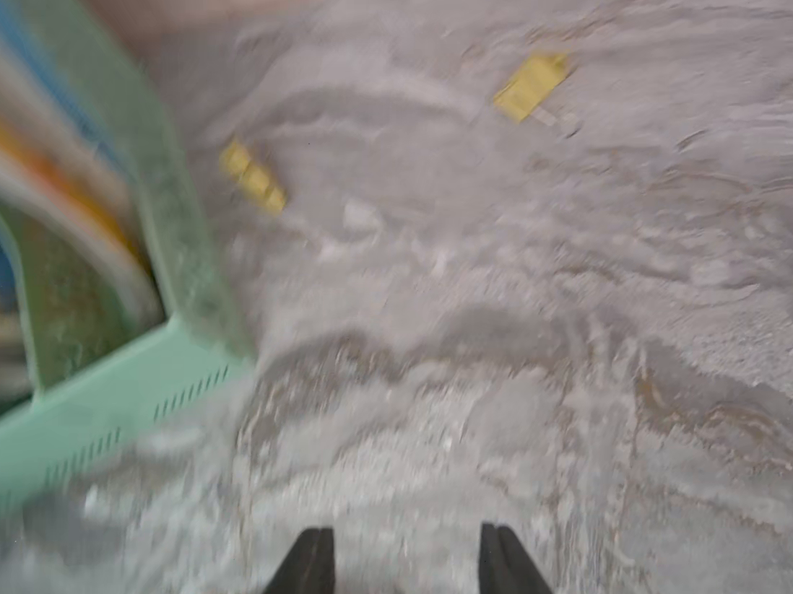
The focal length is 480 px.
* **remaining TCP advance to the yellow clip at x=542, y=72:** 29.3 centimeters
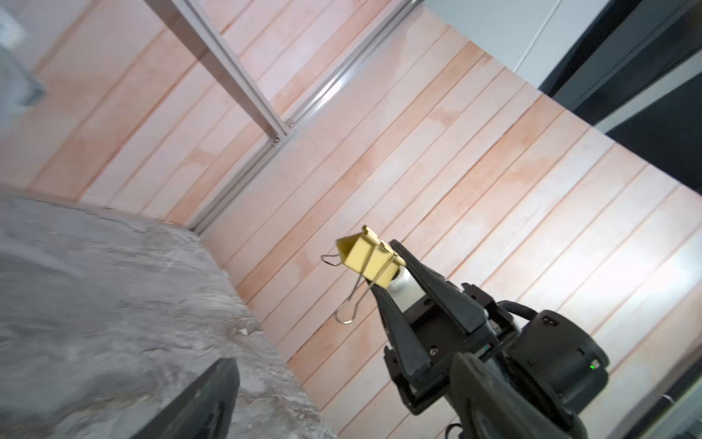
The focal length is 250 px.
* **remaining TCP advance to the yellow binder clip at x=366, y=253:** 7.4 centimeters
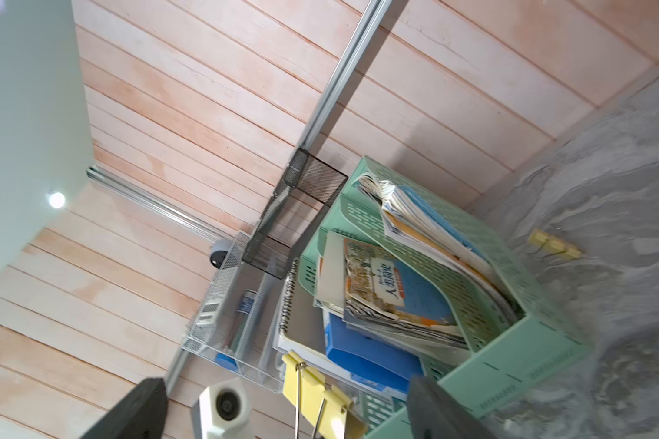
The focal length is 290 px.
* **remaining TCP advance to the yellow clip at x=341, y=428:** 2.6 centimeters
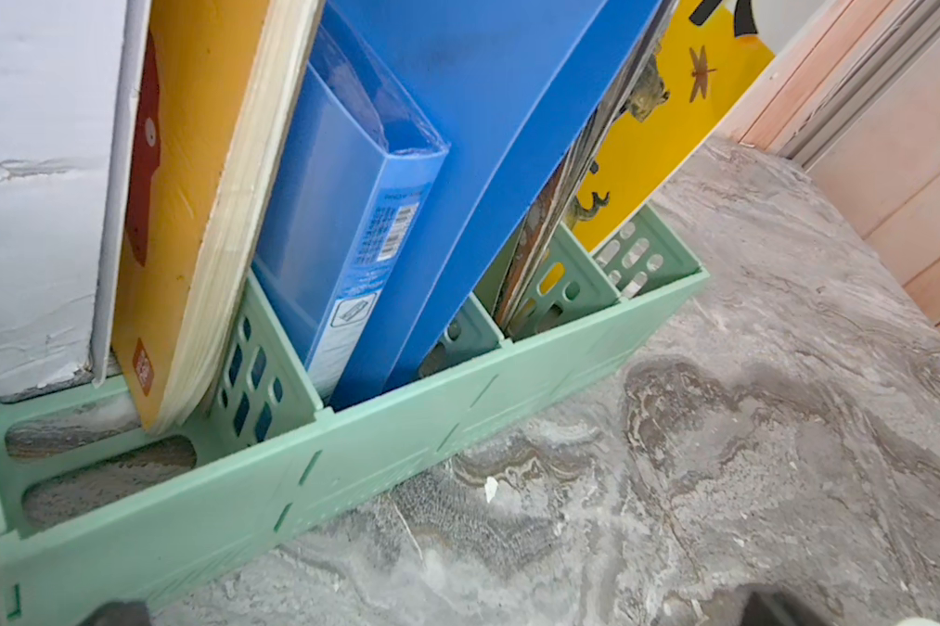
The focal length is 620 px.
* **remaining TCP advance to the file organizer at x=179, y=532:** 6.1 centimeters
